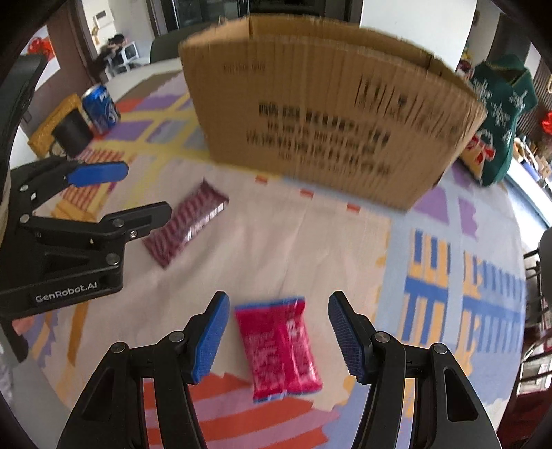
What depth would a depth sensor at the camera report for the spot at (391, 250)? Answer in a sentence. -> The depth of the spot at (391, 250) is 19 cm.
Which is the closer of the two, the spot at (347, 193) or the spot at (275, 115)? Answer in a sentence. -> In the depth comparison of the spot at (347, 193) and the spot at (275, 115), the closer one is the spot at (275, 115).
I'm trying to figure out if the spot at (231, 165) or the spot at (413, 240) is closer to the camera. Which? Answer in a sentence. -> Measured from the camera, the closer of the spot at (231, 165) and the spot at (413, 240) is the spot at (413, 240).
